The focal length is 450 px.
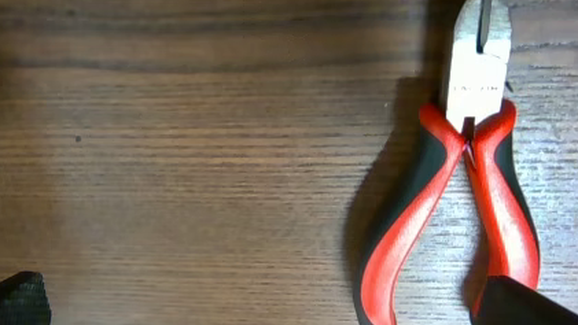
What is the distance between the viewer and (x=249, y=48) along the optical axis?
0.108 m

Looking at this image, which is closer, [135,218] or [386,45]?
[386,45]

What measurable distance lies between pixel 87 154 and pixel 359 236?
8.5 centimetres

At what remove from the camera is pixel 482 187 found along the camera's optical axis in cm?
11.6

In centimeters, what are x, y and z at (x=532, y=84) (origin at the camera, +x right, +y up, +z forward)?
(6.0, 1.9, 11.1)

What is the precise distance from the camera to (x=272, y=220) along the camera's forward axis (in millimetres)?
137

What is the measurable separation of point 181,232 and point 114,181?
0.086 feet

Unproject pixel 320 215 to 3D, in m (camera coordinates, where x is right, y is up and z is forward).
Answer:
(0.009, -0.016, 0.135)

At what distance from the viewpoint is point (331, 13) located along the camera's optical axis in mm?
103

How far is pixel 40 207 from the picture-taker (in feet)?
0.450

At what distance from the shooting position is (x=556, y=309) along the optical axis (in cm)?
8.0

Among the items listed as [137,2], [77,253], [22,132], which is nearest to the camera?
[137,2]

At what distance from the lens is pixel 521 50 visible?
107mm

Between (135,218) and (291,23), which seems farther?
(135,218)

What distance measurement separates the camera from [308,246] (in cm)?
14.2

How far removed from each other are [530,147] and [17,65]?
0.138 m

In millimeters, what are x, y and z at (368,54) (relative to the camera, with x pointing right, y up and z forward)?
(19, 26, 108)

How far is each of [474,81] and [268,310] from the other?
10.2cm

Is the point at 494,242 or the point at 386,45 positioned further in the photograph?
the point at 494,242

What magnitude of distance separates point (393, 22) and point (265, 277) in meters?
0.090

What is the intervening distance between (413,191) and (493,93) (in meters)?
0.030

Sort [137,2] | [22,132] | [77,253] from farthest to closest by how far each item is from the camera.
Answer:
[77,253] > [22,132] > [137,2]

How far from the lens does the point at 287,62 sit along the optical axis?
0.110m
